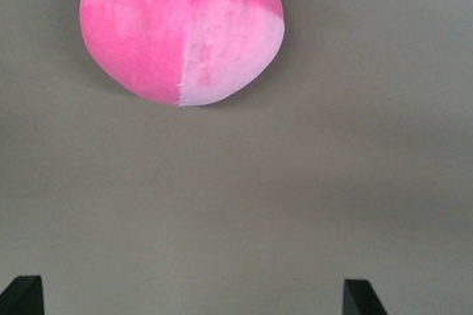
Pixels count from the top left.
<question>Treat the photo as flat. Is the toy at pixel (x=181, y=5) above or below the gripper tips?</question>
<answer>above</answer>
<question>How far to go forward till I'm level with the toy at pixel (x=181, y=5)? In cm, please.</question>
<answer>25.6cm</answer>
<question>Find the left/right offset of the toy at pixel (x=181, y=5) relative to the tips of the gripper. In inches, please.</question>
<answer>1.1in to the left</answer>
